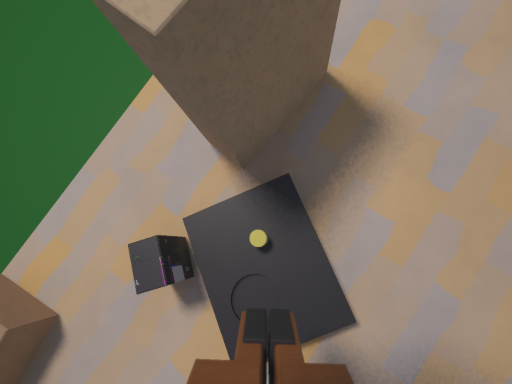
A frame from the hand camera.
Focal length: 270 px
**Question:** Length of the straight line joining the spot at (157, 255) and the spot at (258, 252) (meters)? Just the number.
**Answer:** 0.079

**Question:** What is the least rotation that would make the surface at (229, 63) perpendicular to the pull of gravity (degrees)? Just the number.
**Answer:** 90

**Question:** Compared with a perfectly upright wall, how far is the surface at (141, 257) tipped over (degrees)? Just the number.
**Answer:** 90

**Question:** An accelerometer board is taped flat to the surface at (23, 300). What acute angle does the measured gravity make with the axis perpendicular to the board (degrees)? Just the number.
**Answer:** 90

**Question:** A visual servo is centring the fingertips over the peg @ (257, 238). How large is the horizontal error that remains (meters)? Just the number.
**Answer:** 0.046

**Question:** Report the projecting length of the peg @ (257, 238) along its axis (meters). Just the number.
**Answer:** 0.014

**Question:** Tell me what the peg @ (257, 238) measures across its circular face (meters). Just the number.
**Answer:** 0.013

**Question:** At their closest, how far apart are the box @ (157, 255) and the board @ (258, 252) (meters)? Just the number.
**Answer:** 0.008

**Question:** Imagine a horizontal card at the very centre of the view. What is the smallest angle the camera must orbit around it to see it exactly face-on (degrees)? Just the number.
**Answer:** 14

